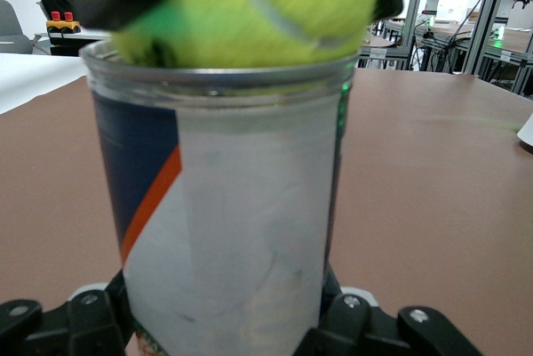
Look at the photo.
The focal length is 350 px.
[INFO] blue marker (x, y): not in frame
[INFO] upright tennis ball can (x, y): <232, 222>
